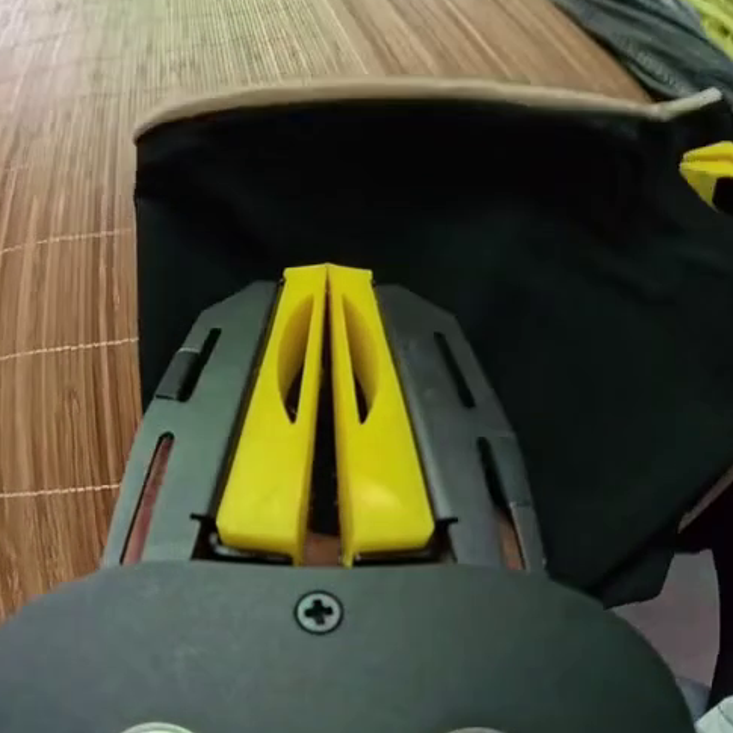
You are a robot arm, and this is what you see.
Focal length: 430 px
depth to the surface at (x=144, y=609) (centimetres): 4.9
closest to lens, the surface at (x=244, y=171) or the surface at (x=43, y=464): surface at (x=43, y=464)
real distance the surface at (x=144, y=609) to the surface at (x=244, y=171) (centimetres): 25.1
